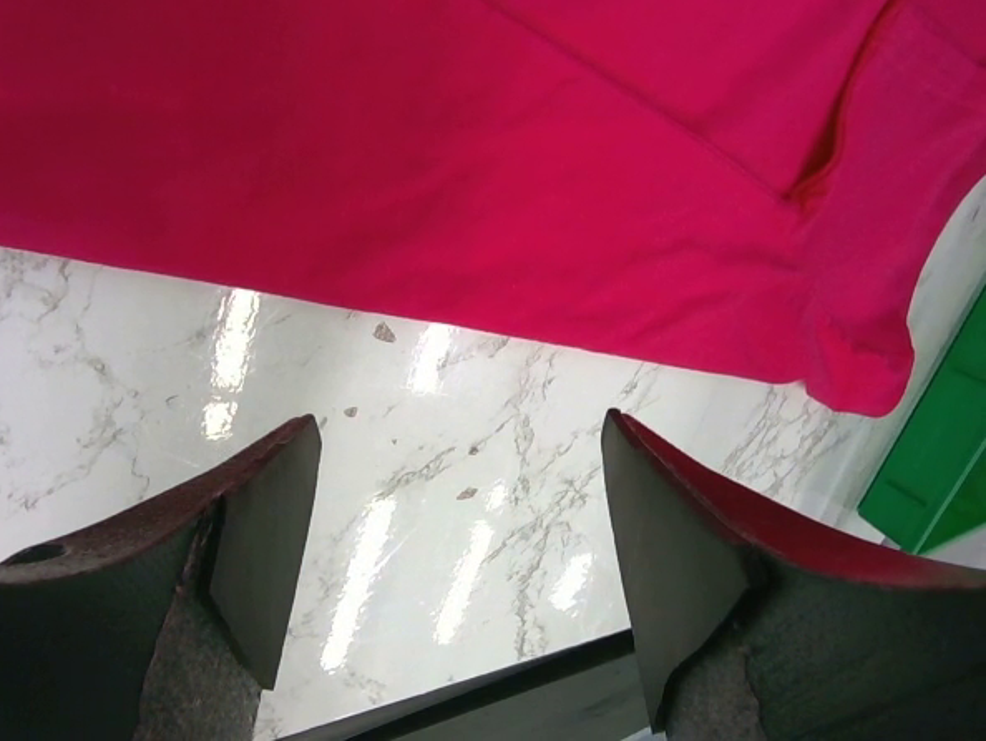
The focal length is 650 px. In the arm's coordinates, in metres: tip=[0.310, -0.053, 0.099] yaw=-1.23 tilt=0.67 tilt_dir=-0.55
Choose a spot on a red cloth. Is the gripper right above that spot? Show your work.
Red cloth: at (693, 155)
Spot straight below the gripper: (319, 299)
Error right in the image ≈ 0.172 m
Error up in the image ≈ 0.029 m
Image right, in the arm's axes = (cos(yaw), sin(yaw)) = (cos(-1.23), sin(-1.23)) = (0.334, -0.942)
Image up, in the arm's axes = (-sin(yaw), cos(yaw)) = (0.942, 0.334)
Move = error right × image right + error up × image up = 0.172 × (0.334, -0.942) + 0.029 × (0.942, 0.334) = (0.085, -0.152) m
Target = tip + move = (0.310, -0.053) + (0.085, -0.152) = (0.395, -0.205) m
Distance to move = √(0.085² + (-0.152)²) = 0.174 m
Lined up (within 0.02 m)? 0.174 ≥ 0.02, so no
